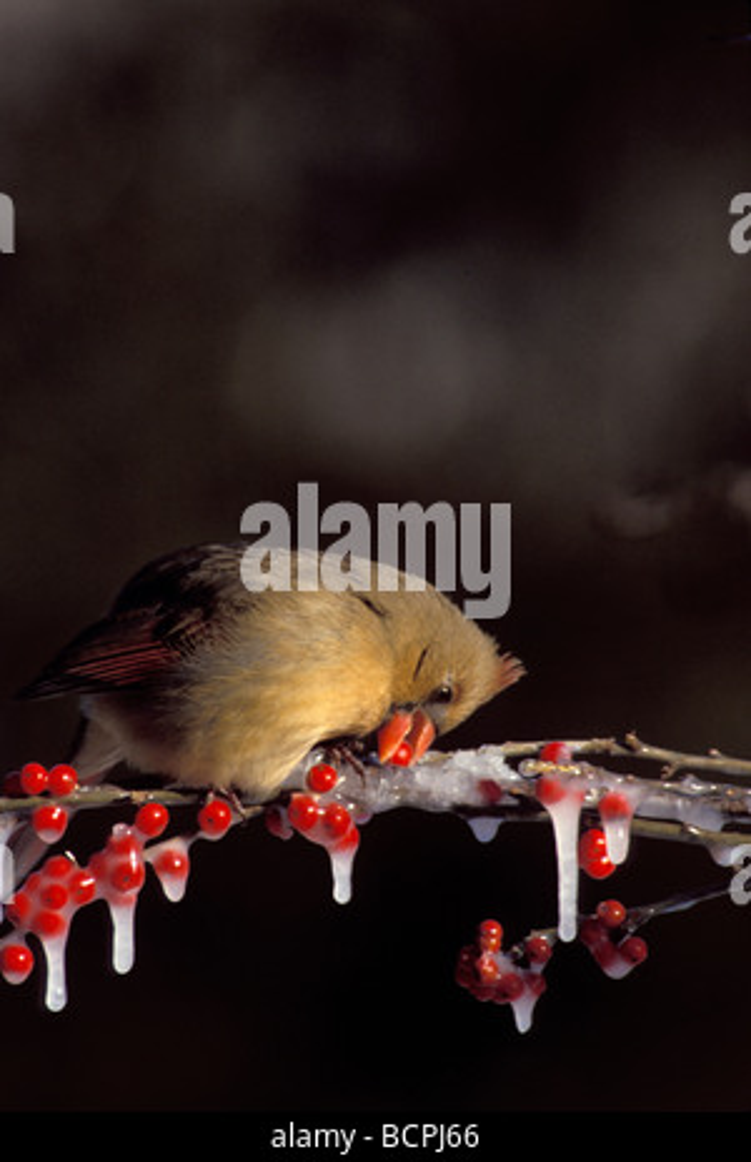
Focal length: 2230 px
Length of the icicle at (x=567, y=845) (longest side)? roughly 0.042 meters
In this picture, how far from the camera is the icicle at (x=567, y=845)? roughly 0.570 meters
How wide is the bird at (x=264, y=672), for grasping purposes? roughly 0.079 meters
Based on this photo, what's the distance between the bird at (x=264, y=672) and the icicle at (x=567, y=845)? roughly 0.150 meters
